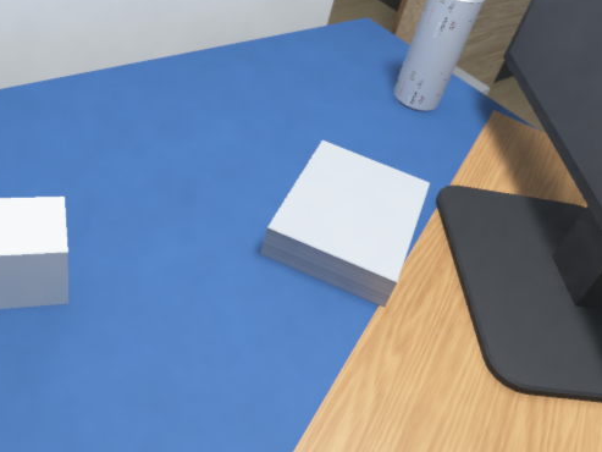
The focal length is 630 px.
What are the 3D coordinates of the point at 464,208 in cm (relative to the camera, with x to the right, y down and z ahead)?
(14.7, -1.6, 57.1)

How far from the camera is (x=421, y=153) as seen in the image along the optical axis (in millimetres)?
643

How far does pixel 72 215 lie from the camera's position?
46.9 cm

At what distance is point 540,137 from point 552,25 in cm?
16.9

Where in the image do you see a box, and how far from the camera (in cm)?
(347,222), 48.7 cm

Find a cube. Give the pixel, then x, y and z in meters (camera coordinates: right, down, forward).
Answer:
(22, 252), at (-0.164, 0.016, 0.369)

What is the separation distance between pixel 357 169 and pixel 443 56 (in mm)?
196

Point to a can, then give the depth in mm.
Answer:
(437, 43), 647 mm

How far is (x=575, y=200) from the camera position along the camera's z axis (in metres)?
0.641

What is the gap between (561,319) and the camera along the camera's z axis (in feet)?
1.619

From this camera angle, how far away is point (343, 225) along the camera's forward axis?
0.484m

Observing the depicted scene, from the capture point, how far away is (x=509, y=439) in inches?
16.30

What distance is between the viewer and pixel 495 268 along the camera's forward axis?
520 millimetres

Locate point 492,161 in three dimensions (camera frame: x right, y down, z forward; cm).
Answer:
(19.8, -6.6, 65.9)

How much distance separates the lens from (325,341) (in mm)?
439
